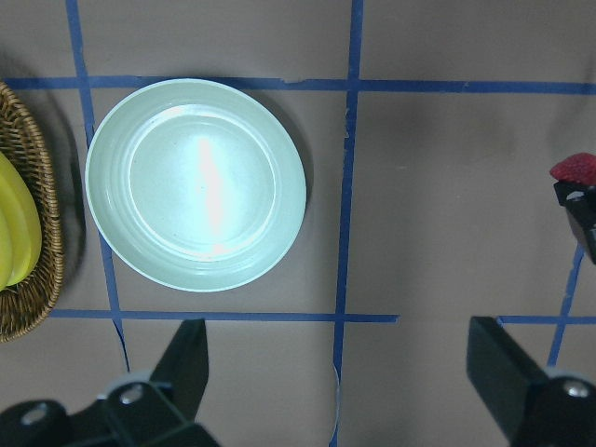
Operator: Gripper vs the plate at (196, 172) in the camera picture: move up or move down to point straight at it?
1. up 2. down
Robot: 1
Operator: What forward advance puts the fingertips level with the plate at (196, 172)?
1. 252 mm 2. 532 mm 3. 120 mm
Robot: 1
Operator: Exercise: find the lateral displacement from the fingertips to the plate at (196, 172).
1. left: 118 mm 2. right: 118 mm
Robot: 1
